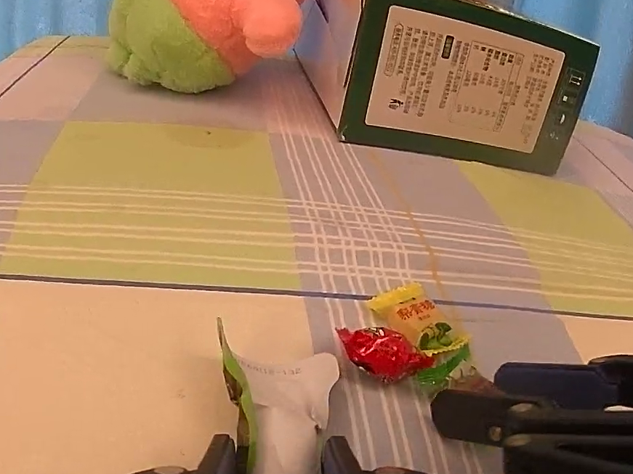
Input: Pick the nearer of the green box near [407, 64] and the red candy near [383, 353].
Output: The green box near [407, 64] and the red candy near [383, 353] differ in depth, and the closer of them is the red candy.
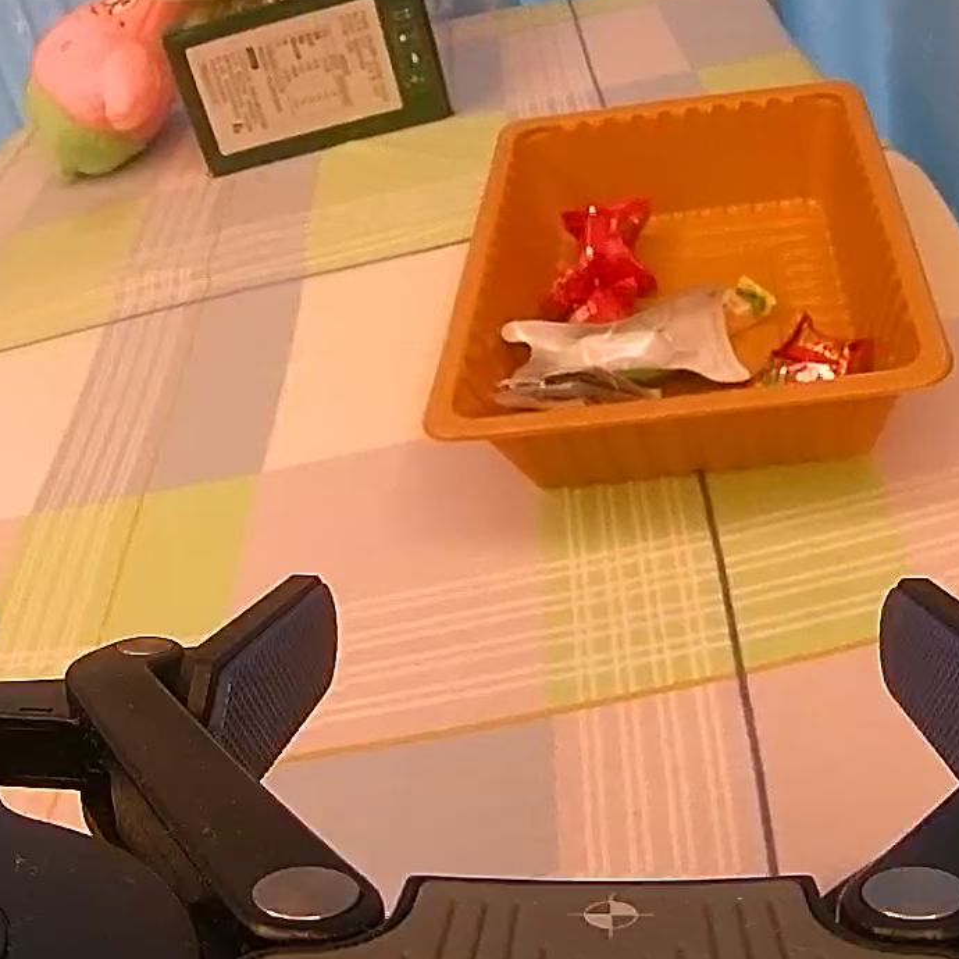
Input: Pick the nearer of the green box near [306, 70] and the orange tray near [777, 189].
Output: The green box near [306, 70] and the orange tray near [777, 189] differ in depth, and the closer of them is the orange tray.
